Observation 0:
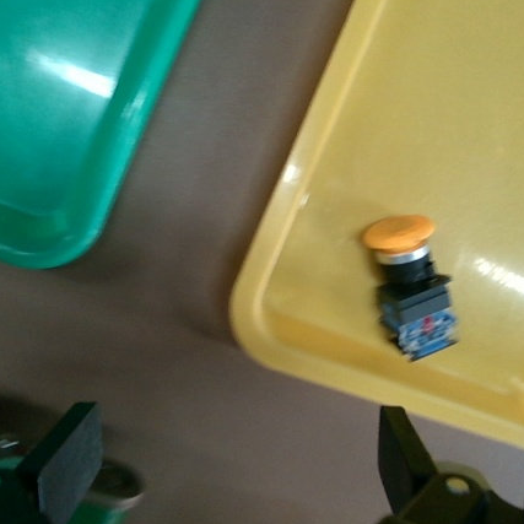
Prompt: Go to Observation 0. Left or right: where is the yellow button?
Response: right

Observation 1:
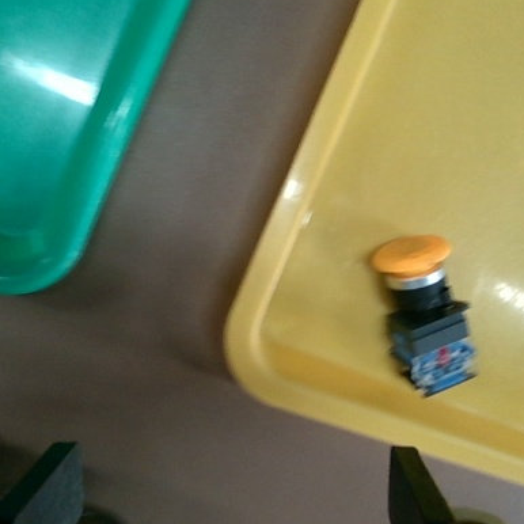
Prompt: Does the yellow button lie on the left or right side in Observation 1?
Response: right

